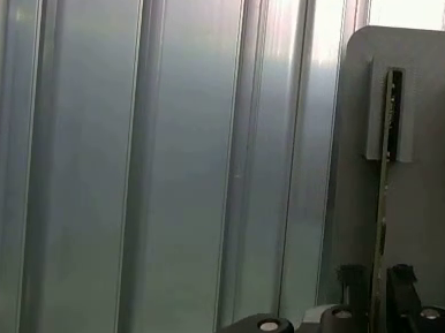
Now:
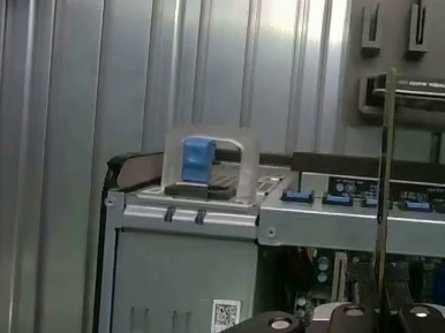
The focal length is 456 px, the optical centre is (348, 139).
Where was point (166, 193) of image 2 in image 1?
out of view
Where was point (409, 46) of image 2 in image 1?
out of view
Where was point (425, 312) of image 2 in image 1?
on the gripper
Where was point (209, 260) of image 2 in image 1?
out of view
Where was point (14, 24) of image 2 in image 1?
out of view
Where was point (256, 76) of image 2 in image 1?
out of view
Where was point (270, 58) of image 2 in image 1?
out of view
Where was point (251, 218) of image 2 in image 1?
out of view
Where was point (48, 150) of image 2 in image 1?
out of view
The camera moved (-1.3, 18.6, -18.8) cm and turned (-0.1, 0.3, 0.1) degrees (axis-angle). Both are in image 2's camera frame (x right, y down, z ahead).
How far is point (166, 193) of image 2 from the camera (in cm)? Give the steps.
Same point in image 1: out of view, so can't triangulate
Depth ≈ 21.7 cm
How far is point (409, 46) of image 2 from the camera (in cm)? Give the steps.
Same point in image 1: out of view, so can't triangulate
Depth ≈ 34.6 cm
